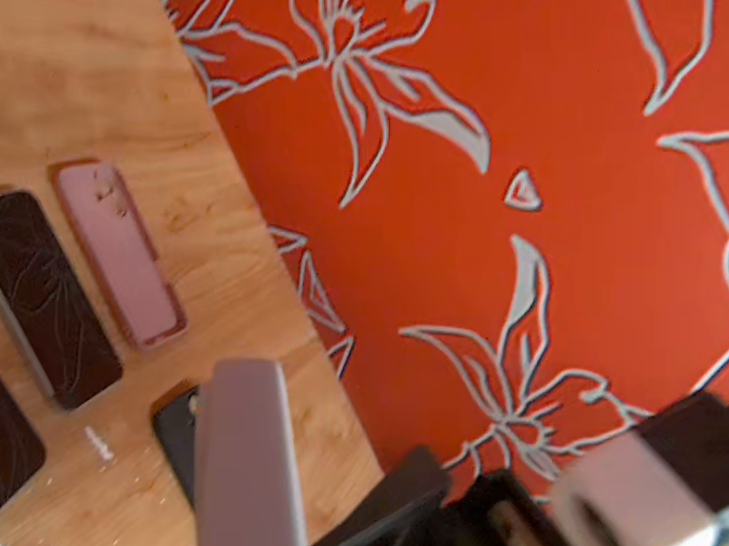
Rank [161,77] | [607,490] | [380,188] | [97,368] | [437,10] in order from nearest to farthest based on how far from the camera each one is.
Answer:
[607,490], [97,368], [161,77], [437,10], [380,188]

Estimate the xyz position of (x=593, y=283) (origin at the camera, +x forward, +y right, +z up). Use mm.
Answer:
(754, 233, -16)

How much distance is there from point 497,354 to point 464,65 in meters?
0.30

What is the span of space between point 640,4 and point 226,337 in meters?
0.48

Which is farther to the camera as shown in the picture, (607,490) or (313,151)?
(313,151)

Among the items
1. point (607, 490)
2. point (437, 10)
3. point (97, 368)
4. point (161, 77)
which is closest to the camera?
point (607, 490)

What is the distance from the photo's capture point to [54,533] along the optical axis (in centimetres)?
35.4

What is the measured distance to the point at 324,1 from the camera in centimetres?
77.8

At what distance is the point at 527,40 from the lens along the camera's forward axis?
2.395ft

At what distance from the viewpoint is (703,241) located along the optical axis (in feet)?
2.36

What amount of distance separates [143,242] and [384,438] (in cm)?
45.1

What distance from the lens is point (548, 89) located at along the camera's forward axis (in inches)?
28.86

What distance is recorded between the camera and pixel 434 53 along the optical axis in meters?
0.76

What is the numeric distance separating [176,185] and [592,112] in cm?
42.2

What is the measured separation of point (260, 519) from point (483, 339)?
2.441ft

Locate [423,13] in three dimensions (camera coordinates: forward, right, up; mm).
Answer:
(752, 53, 255)

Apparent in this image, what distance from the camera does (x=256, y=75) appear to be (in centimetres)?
81.7

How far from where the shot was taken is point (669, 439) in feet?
0.60

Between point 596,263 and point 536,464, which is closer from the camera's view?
point 596,263

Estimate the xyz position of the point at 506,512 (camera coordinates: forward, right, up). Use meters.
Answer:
(0.257, 0.052, -0.087)

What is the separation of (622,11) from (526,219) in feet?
0.64

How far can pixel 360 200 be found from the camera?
31.86 inches
